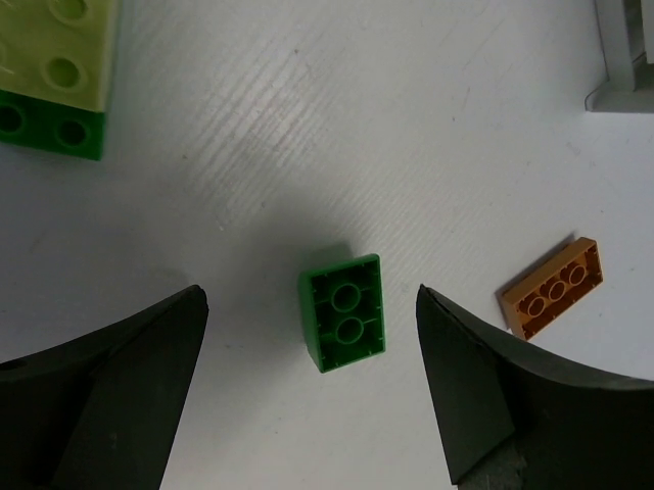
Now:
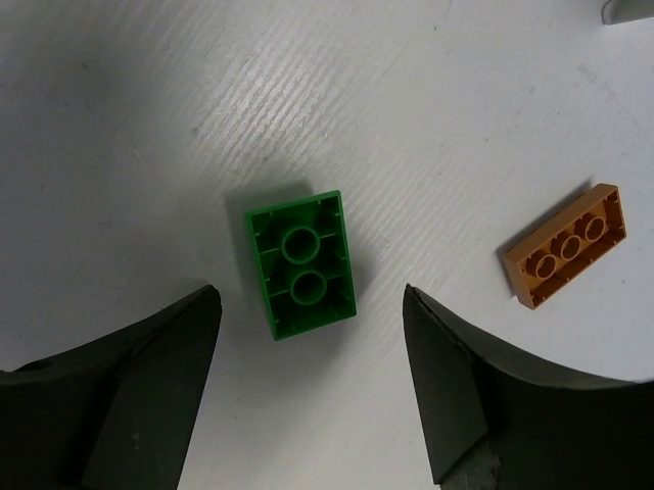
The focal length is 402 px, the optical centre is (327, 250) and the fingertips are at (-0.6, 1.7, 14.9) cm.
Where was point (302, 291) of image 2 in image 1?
[344, 333]
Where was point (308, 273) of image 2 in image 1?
[349, 318]
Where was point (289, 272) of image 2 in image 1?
[335, 319]
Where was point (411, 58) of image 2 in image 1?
[433, 143]
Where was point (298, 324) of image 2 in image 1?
[340, 359]
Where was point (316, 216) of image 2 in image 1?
[358, 275]
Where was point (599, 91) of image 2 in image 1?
[582, 162]
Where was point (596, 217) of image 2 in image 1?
[578, 266]
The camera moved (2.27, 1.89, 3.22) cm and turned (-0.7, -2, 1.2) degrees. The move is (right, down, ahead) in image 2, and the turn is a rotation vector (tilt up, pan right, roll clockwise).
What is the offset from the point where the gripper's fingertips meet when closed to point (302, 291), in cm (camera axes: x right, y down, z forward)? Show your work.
Same point in image 1: (344, 333)
Lens distortion: small
Without the rotation = (344, 333) rotated by (0.7, 2, -1.2) degrees = (360, 328)
Parallax in x = 360 - 302 = 58 px
Pixels from centre = 360 - 327 = 33 px
Depth = (focal length · move right - pixels from centre · move ahead) / parallax = (402 · 2.27 - 33 · 3.22) / 58 = (912.54 - 106.26) / 58 = 806.28 / 58 = 13.9 cm
Right of the camera = (x - centre x) · depth / focal length = (302 - 327) · 13.9 / 402 = -0.9 cm
Down from the camera = (y - centre y) · depth / focal length = (291 - 250) · 13.9 / 402 = 1.4 cm
Offset = (right, down, depth) - fingertips = (-0.9, 1.4, 13.9) - (-0.6, 1.7, 14.9) = (-0.3, -0.3, -1.0) cm
Would closing now pinch that exact spot? yes
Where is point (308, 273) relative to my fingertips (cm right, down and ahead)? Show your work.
Same point in image 1: (349, 318)
Lens distortion: small
Without the rotation = (349, 318) rotated by (0.7, 2, -1.2) degrees = (364, 313)
Parallax in x = 364 - 308 = 56 px
Pixels from centre = 364 - 327 = 37 px
Depth = (focal length · move right - pixels from centre · move ahead) / parallax = (402 · 2.27 - 37 · 3.22) / 56 = (912.54 - 119.14) / 56 = 793.4 / 56 = 14.2 cm
Right of the camera = (x - centre x) · depth / focal length = (308 - 327) · 14.2 / 402 = -0.7 cm
Down from the camera = (y - centre y) · depth / focal length = (273 - 250) · 14.2 / 402 = 0.8 cm
Offset = (right, down, depth) - fingertips = (-0.7, 0.8, 14.2) - (-0.6, 1.7, 14.9) = (-0.1, -0.9, -0.7) cm
Would closing now pinch that exact spot? maybe
